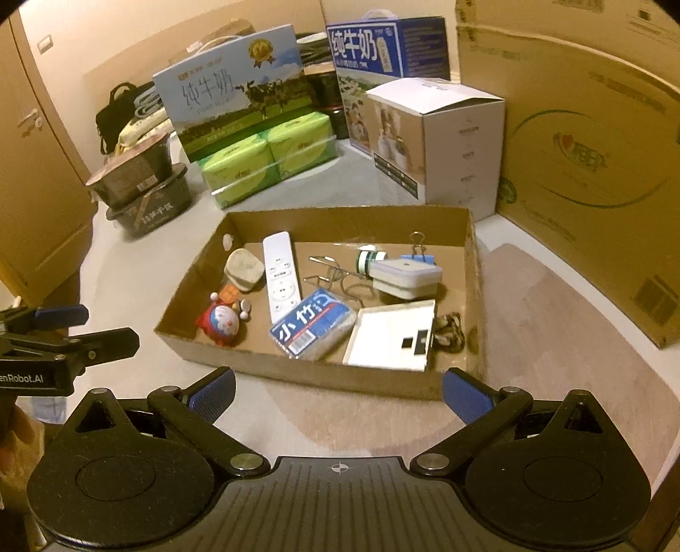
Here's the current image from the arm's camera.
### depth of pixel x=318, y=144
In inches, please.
~22.2 inches

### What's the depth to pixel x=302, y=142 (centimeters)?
~54.7 centimeters

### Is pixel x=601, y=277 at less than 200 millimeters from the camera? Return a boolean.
False

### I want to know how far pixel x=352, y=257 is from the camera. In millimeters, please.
~414 millimeters

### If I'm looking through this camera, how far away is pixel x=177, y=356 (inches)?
~14.3 inches

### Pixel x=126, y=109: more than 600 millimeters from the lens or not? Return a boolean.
True

